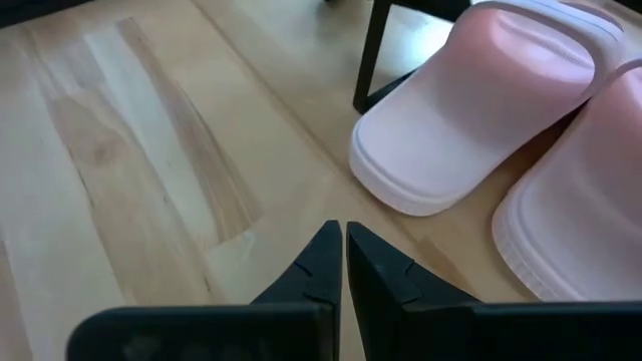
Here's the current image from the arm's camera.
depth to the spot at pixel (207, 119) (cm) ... 23.1
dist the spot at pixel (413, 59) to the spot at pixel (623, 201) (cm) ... 17.2
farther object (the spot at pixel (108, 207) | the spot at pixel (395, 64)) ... spot at pixel (395, 64)
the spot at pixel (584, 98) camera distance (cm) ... 19.2
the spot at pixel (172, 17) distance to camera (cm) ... 29.2
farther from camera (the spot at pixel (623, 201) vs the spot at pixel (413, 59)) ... spot at pixel (413, 59)
